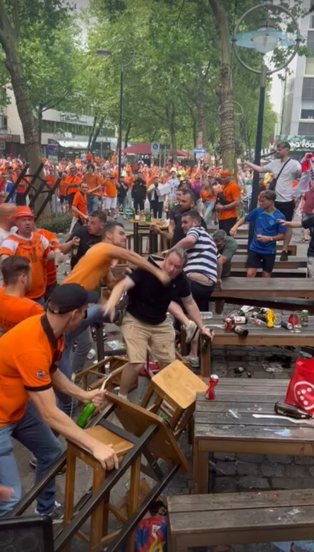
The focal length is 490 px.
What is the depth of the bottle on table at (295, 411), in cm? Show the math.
Opposite edges: (274, 407), (311, 416)
Real span ≈ 26.4 cm
Span in the image = sqrt((311 - 274)^2 + (416 - 407)^2) = 38 px
Distance = focal length * real span / span in the image = 490 * 26.4 / 38 = 340.4 cm
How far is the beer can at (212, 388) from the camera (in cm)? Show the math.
Opposite edges: (214, 374), (209, 400)
Real span ≈ 19.0 cm
Span in the image = sqrt((214 - 209)^2 + (400 - 374)^2) = 26 px
Distance = focal length * real span / span in the image = 490 * 19.0 / 26 = 358.1 cm
